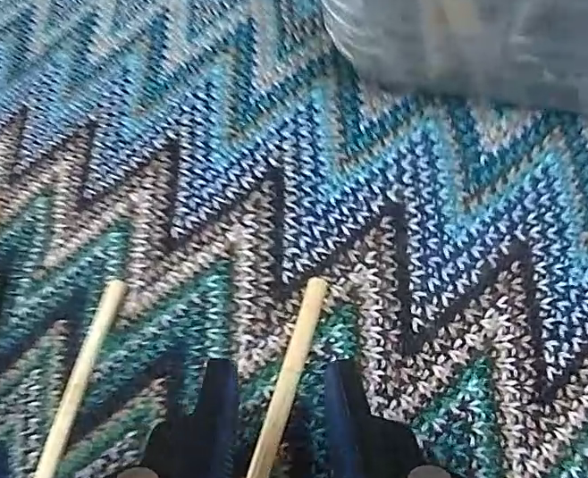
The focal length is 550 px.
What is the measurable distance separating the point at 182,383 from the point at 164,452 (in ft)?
0.248

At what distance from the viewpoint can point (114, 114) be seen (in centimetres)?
21.1

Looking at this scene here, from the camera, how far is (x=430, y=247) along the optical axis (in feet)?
0.535

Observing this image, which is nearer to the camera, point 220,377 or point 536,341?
point 220,377

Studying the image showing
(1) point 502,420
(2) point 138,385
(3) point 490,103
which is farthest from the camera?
(3) point 490,103

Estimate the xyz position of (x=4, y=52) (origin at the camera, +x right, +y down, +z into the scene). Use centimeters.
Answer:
(-14.8, -9.6, 24.3)

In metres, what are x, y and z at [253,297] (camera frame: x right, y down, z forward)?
(-0.012, 0.018, 0.167)

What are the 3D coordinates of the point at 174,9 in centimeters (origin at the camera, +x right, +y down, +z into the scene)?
(-5.4, -10.6, 23.4)

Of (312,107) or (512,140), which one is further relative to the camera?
(312,107)

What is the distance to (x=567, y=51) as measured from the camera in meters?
0.147

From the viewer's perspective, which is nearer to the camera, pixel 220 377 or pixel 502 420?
pixel 220 377

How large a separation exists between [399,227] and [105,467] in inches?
4.60

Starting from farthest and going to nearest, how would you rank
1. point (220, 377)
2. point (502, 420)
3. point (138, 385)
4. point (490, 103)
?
point (490, 103)
point (138, 385)
point (502, 420)
point (220, 377)

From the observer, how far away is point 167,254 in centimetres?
17.8

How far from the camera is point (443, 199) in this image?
6.65 inches

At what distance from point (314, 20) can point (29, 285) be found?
0.502ft

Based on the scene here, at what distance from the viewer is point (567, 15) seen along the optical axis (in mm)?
135

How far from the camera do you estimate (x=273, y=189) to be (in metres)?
0.182

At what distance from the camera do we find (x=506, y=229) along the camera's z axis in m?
0.161

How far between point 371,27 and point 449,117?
0.041 metres

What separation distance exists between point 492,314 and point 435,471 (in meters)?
0.081

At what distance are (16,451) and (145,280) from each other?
7.4 cm

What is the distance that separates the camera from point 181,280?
17.3cm
